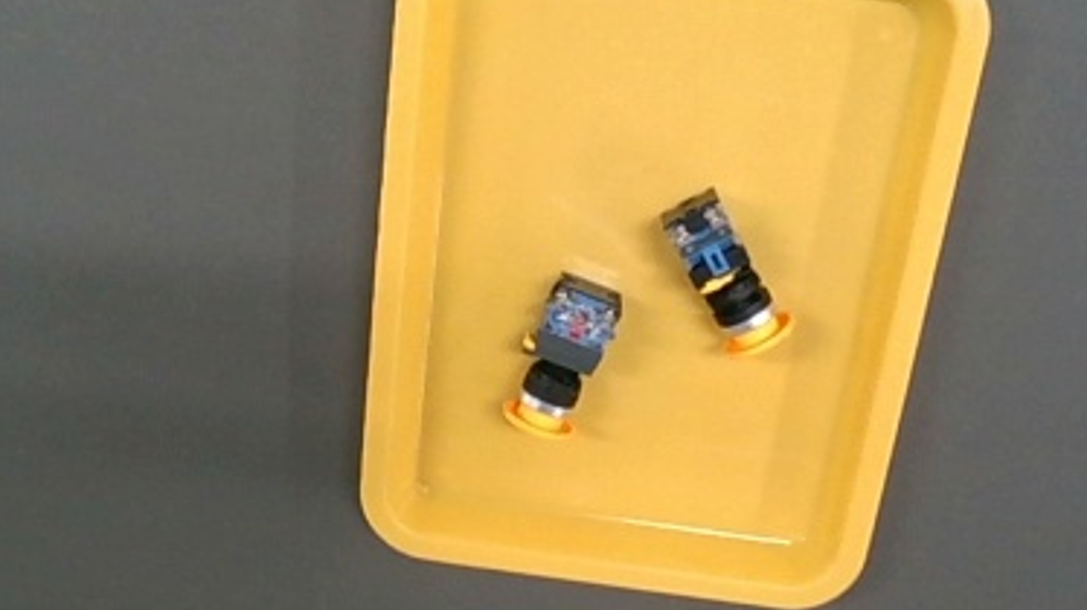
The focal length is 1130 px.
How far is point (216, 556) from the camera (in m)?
0.64
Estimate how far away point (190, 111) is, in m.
0.56
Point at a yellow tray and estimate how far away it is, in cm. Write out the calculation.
Pixel: (600, 62)
Endpoints: (381, 215), (928, 289)
Size in pixels = √((928 − 381)² + (289 − 215)²) = 552 px
Real size ≈ 26.6 cm
Depth = focal length × real size ÷ size in pixels = 1130 × 26.6 ÷ 552 = 54.5 cm
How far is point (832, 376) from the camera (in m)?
0.58
